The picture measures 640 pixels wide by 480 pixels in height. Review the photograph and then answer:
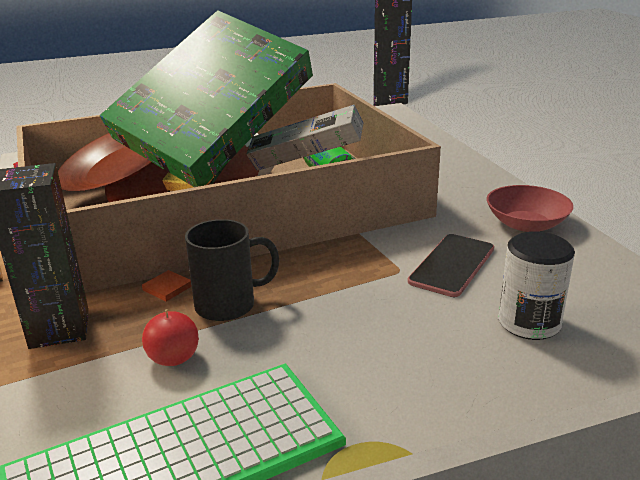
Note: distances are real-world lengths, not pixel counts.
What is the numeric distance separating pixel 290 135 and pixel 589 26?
209.84 inches

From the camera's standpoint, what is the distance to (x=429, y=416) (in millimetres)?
685

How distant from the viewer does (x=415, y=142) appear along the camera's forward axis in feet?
3.541

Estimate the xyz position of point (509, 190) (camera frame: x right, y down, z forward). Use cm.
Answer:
(30.8, -8.1, 109.4)

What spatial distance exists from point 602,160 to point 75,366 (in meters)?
2.759

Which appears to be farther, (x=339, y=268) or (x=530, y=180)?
(x=530, y=180)

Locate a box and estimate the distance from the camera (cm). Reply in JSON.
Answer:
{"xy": [306, 138], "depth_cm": 102.0}

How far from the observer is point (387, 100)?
12.293 ft

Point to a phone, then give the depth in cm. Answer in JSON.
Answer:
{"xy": [451, 265], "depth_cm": 93.2}

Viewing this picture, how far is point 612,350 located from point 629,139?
2.778 m

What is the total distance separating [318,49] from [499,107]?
181.3 cm

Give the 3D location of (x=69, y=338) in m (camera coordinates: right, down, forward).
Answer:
(-0.300, 0.118, 0.804)

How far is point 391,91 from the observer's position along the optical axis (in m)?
3.730

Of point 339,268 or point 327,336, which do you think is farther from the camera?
point 339,268

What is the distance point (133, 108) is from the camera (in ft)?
3.381

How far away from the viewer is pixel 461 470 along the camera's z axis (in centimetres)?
45.8

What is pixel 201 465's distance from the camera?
2.010 feet

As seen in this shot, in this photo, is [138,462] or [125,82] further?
[125,82]

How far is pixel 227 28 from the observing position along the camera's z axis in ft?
3.624
